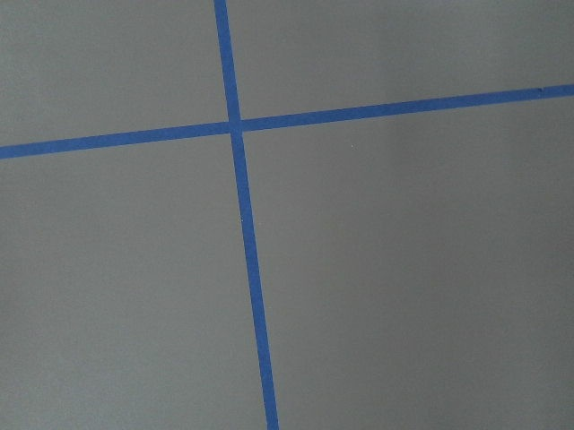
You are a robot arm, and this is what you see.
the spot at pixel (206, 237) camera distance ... 35 cm
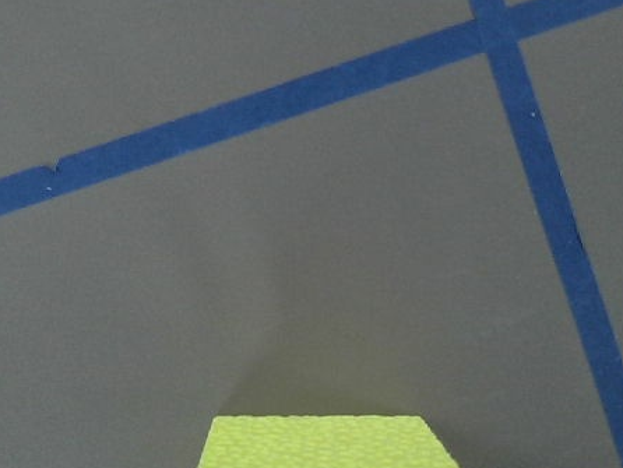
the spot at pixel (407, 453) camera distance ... 16 cm
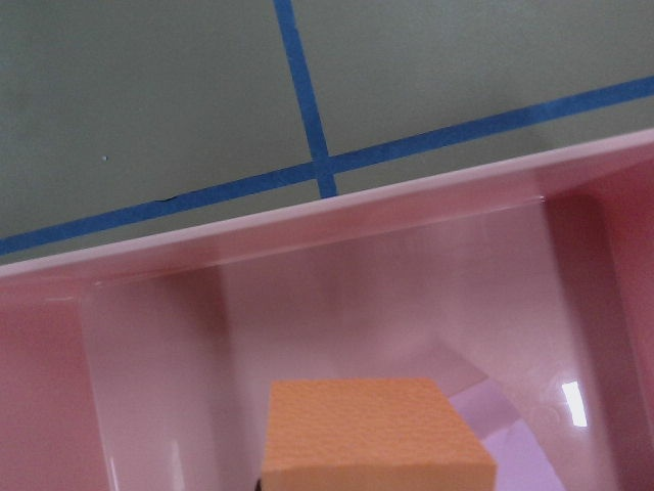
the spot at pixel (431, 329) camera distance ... 26 cm
